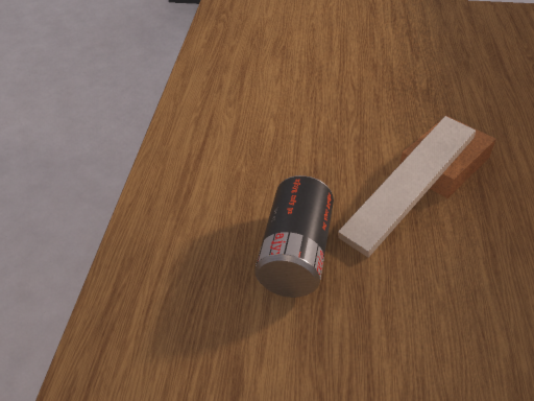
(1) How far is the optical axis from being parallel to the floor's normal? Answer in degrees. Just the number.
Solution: 45
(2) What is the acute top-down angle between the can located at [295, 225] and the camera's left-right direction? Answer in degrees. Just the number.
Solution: 78
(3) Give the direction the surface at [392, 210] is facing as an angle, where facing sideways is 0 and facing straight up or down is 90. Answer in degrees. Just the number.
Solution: 77
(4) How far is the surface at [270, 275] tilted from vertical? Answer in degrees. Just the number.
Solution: 0
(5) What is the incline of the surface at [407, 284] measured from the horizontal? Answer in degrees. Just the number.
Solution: 0
